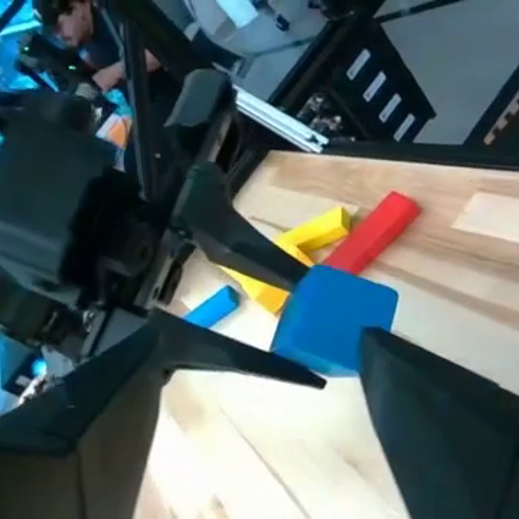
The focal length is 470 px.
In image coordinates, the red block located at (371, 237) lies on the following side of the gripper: right.
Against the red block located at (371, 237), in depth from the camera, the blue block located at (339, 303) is closer.
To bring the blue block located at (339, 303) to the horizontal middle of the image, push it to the left.
